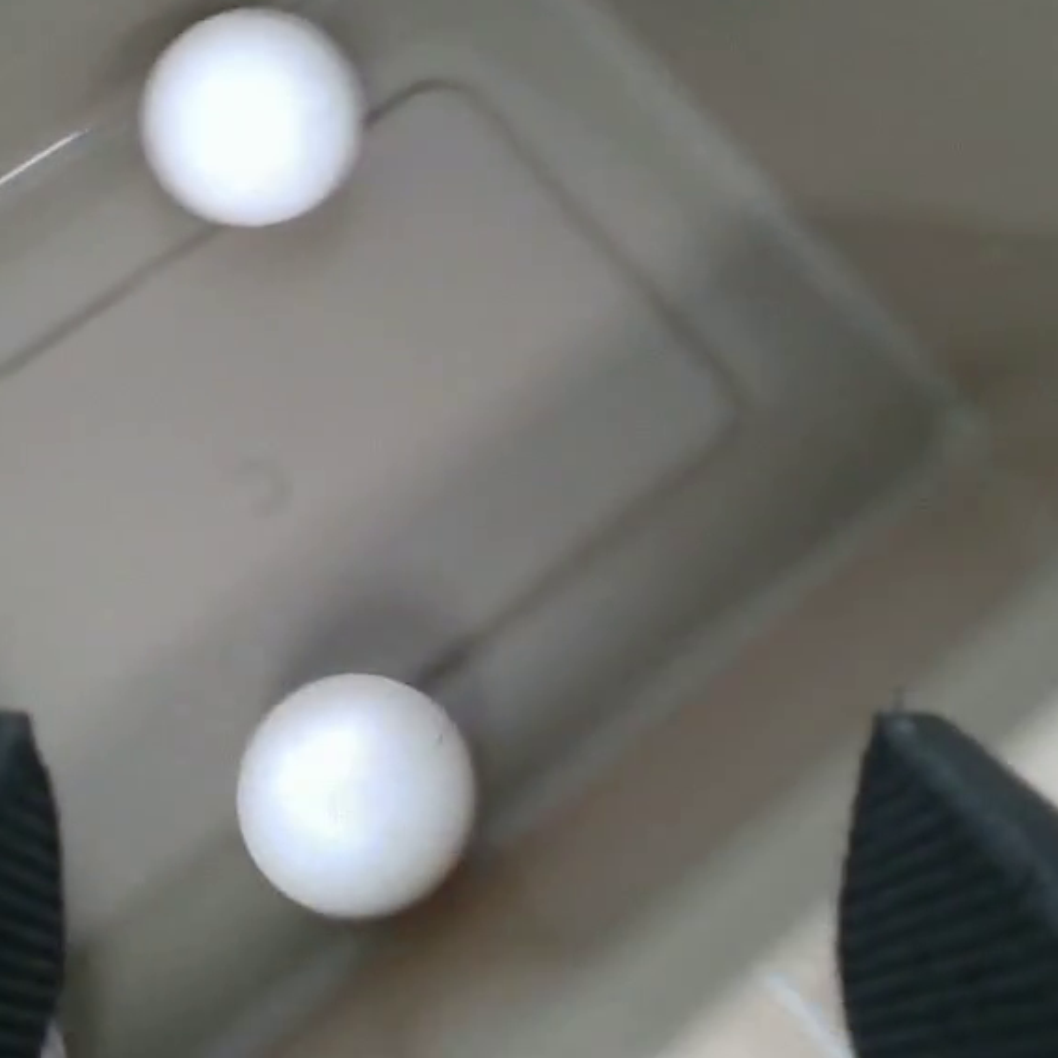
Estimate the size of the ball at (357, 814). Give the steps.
Real span ≈ 4.0 cm
Edges: (357, 675), (357, 917)
Span in the image = 917 - 675 = 242 px
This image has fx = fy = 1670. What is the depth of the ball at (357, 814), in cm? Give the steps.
Depth = focal length * real span / span in the image = 1670 * 4.0 / 242 = 27.6 cm
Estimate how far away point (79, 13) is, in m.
0.337
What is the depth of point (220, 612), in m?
0.325
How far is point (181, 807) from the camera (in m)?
0.313
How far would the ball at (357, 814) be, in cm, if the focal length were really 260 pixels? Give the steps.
Depth = focal length * real span / span in the image = 260 * 4.0 / 242 = 4.3 cm
